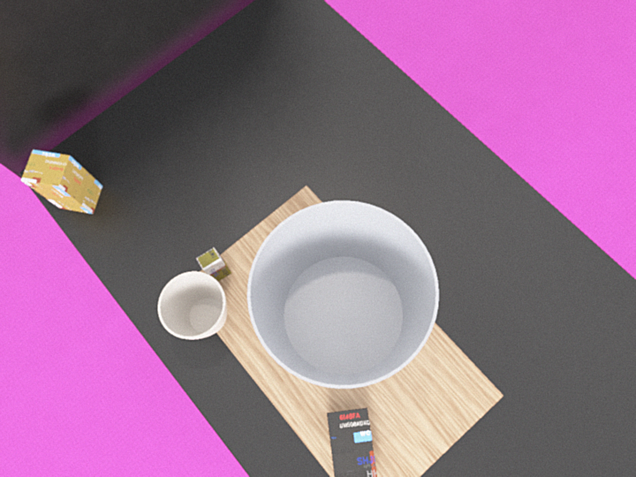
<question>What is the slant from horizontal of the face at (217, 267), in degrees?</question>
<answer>89</answer>
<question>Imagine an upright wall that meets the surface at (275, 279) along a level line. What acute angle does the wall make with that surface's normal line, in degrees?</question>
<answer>81</answer>
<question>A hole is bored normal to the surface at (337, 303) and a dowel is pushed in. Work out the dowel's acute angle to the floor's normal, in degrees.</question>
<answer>0</answer>
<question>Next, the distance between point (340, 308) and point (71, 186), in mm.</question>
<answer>396</answer>
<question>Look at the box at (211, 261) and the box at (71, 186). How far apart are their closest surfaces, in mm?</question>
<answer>199</answer>
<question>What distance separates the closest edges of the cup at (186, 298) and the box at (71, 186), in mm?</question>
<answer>193</answer>
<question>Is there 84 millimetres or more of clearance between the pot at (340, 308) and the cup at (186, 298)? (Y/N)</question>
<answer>N</answer>
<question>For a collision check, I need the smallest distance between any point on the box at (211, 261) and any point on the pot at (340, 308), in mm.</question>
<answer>69</answer>
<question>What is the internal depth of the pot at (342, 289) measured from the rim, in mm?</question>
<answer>149</answer>
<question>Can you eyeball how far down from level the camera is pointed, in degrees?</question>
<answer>72</answer>
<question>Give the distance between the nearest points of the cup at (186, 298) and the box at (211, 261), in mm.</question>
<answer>6</answer>
